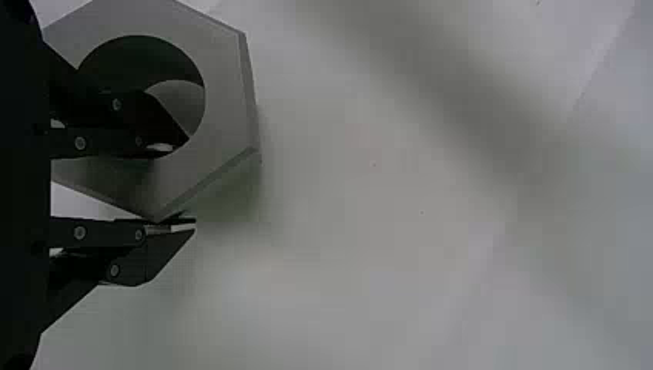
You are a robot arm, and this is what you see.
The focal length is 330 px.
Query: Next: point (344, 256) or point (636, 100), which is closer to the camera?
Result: point (344, 256)
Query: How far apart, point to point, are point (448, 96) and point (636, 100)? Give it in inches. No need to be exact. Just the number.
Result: 8
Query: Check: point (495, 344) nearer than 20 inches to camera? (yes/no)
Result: Yes.
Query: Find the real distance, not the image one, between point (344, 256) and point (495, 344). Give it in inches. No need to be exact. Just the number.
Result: 5
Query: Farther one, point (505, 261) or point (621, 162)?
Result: point (621, 162)
